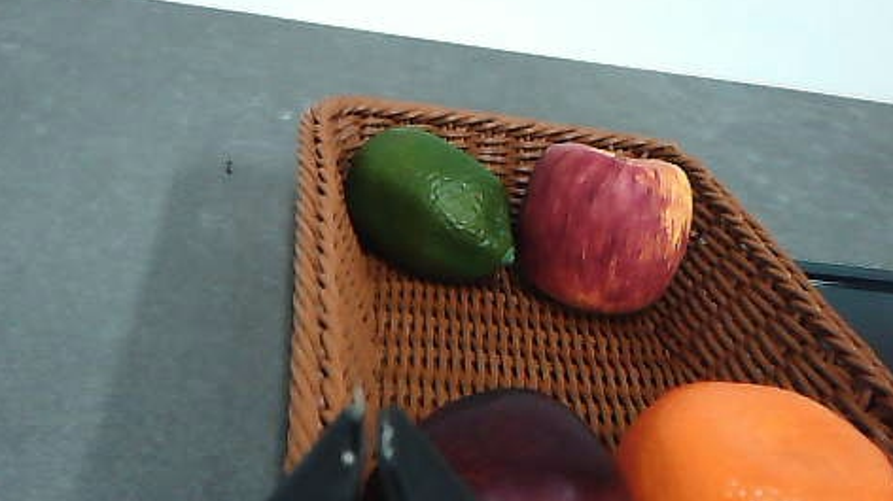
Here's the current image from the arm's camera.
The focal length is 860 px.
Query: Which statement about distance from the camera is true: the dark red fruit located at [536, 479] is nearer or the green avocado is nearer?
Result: the dark red fruit is nearer
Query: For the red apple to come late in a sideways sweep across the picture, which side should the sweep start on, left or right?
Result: left
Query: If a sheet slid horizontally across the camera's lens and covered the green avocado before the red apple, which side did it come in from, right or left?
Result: left
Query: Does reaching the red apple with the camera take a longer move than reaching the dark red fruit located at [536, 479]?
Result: yes
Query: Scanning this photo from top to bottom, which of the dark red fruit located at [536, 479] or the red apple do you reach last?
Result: the dark red fruit
